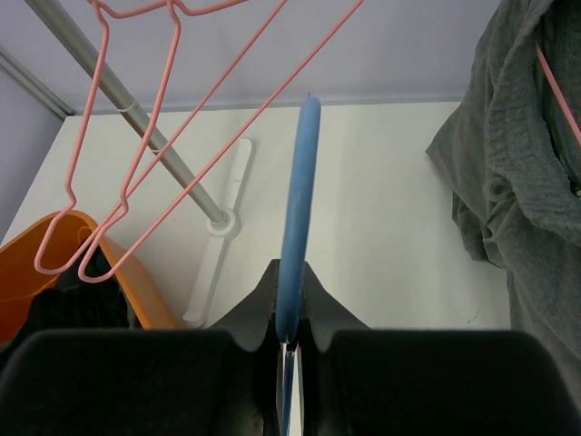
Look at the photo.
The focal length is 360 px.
- camera-to-spot at 456,118 distance: 486 millimeters
- closer: the spot at 380,256 or the spot at 333,117: the spot at 380,256
- point-to-point distance the spot at 432,276–the spot at 416,240: 63 millimeters
- the spot at 416,240/the spot at 514,157 farther from lens: the spot at 416,240
